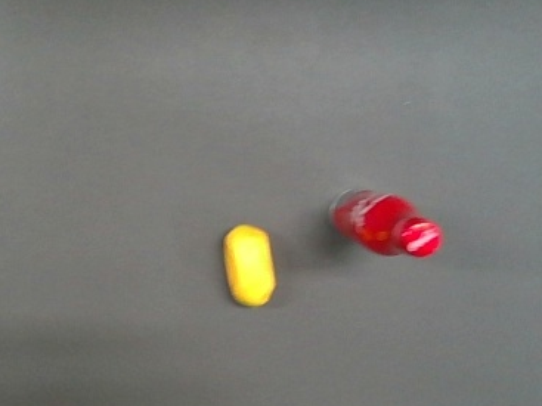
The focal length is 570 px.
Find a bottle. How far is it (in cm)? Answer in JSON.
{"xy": [383, 222], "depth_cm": 44.7}
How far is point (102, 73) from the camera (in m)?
0.561
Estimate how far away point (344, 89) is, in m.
0.563
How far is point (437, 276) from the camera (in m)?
0.595
